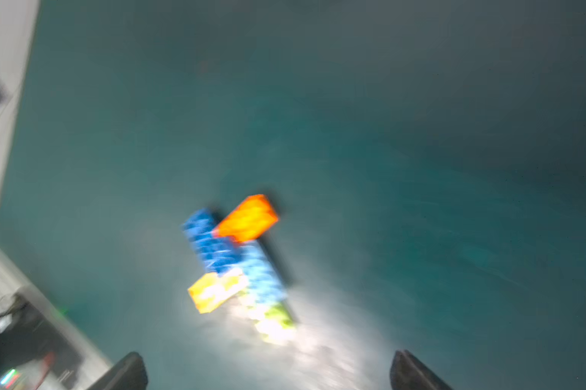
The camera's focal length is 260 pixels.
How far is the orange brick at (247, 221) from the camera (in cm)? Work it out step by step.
Actual span ~ 5.5 cm
Endpoints: (230, 236), (269, 203)
Span in pixels = sqrt((269 - 230)**2 + (236 - 203)**2) = 51 px
Distance from the camera = focal length * actual span / span in pixels = 260 * 5.5 / 51 = 28.0 cm
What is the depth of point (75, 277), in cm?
42.4
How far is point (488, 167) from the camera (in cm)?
21.9
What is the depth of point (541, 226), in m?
0.205
